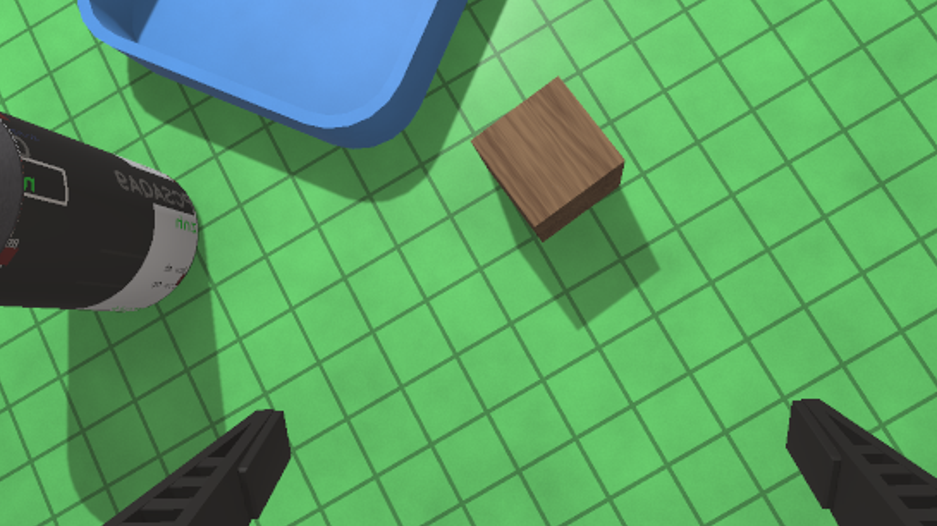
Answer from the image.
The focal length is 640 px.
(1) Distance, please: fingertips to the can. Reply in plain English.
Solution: Straight-line range from the fingertips to the can: 215 mm.
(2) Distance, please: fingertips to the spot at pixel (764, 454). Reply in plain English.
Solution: Straight-line range from the fingertips to the spot at pixel (764, 454): 199 mm.
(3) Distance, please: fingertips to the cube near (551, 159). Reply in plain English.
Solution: Straight-line range from the fingertips to the cube near (551, 159): 157 mm.
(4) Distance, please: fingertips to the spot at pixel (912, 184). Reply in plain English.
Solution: Straight-line range from the fingertips to the spot at pixel (912, 184): 252 mm.
